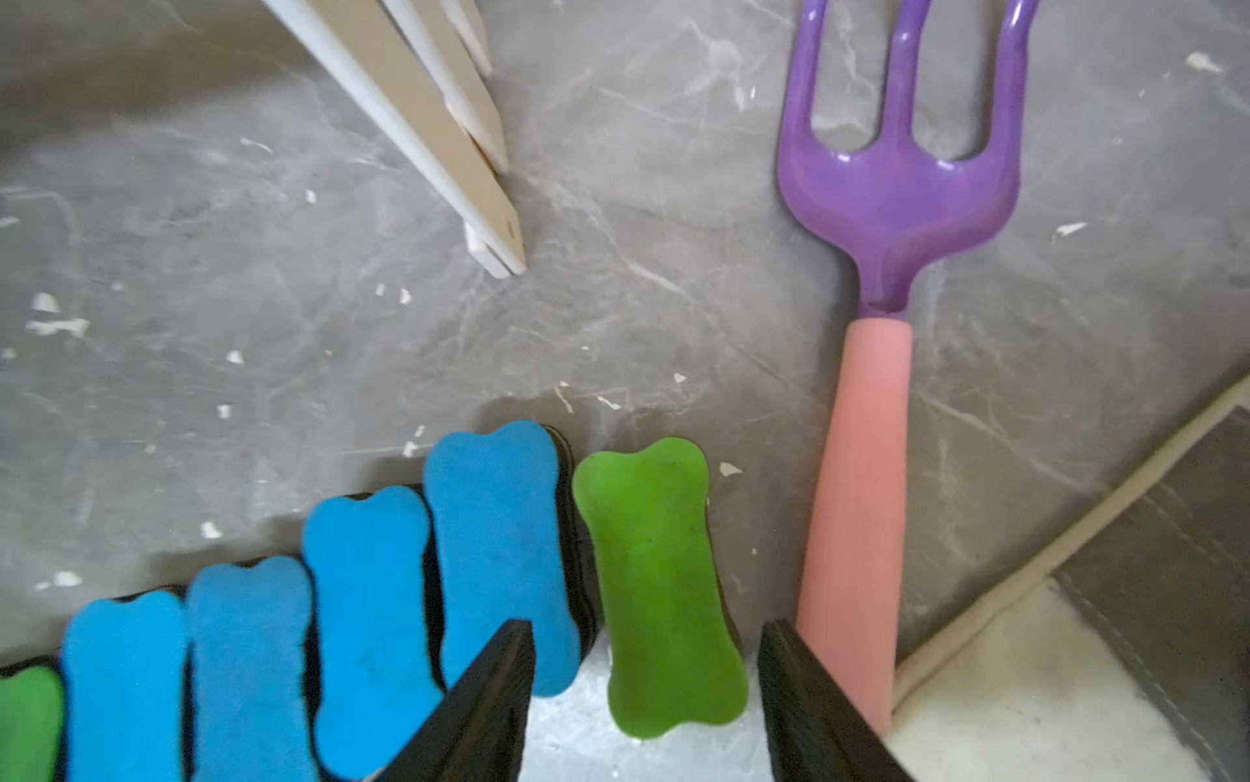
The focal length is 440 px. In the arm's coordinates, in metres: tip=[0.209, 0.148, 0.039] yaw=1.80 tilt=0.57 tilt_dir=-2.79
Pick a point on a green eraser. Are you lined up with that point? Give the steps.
Green eraser: pixel (640, 495)
Where the gripper would land: (647, 607)
Offset right in the picture ~ -0.002 m
Offset up in the picture ~ 0.027 m
Picture right, in the arm's axes = (cos(yaw), sin(yaw)) = (cos(1.80), sin(1.80)) = (-0.227, 0.974)
Picture up, in the arm's axes = (-sin(yaw), cos(yaw)) = (-0.974, -0.227)
Move = offset right * picture right + offset up * picture up = -0.002 * (-0.227, 0.974) + 0.027 * (-0.974, -0.227) = (-0.026, -0.008) m
Goal = tip + move = (0.209, 0.148) + (-0.026, -0.008) = (0.183, 0.140) m
Length of the move = sqrt((-0.026)**2 + (-0.008)**2) = 0.027 m
Lined up (within 0.02 m)? 0.027 >= 0.02, so no
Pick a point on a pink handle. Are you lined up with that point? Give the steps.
Pink handle: pixel (853, 565)
Where the gripper would land: (647, 607)
Offset right in the picture ~ 0.055 m
Offset up in the picture ~ 0.010 m
Picture right, in the arm's axes = (cos(yaw), sin(yaw)) = (cos(1.80), sin(1.80)) = (-0.227, 0.974)
Picture up, in the arm's axes = (-sin(yaw), cos(yaw)) = (-0.974, -0.227)
Move = offset right * picture right + offset up * picture up = 0.055 * (-0.227, 0.974) + 0.010 * (-0.974, -0.227) = (-0.022, 0.051) m
Goal = tip + move = (0.209, 0.148) + (-0.022, 0.051) = (0.187, 0.199) m
Length of the move = sqrt((-0.022)**2 + 0.051**2) = 0.056 m
Lined up (within 0.02 m)? 0.056 >= 0.02, so no
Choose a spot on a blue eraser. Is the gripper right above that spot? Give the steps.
Blue eraser: pixel (249, 607)
Where the gripper would land: (647, 607)
Offset right in the picture ~ -0.116 m
Offset up in the picture ~ -0.005 m
Picture right, in the arm's axes = (cos(yaw), sin(yaw)) = (cos(1.80), sin(1.80)) = (-0.227, 0.974)
Picture up, in the arm's axes = (-sin(yaw), cos(yaw)) = (-0.974, -0.227)
Move = offset right * picture right + offset up * picture up = -0.116 * (-0.227, 0.974) + (-0.005) * (-0.974, -0.227) = (0.031, -0.112) m
Goal = tip + move = (0.209, 0.148) + (0.031, -0.112) = (0.240, 0.036) m
Length of the move = sqrt(0.031**2 + (-0.112)**2) = 0.116 m
Lined up (within 0.02 m)? 0.116 >= 0.02, so no
